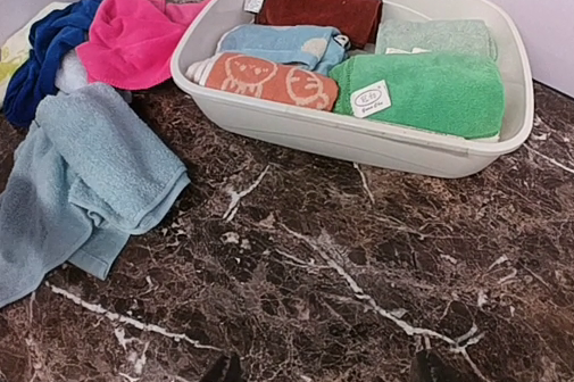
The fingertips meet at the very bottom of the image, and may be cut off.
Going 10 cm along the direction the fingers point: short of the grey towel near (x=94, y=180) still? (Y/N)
Y
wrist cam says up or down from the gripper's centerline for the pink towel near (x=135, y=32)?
up
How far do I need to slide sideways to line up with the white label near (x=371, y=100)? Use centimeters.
right: 3.8
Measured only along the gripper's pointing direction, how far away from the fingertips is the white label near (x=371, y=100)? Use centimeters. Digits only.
27.1
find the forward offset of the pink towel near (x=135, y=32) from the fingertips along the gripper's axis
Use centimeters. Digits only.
36.2
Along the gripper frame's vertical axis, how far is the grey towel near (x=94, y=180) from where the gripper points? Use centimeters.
down: 4.4
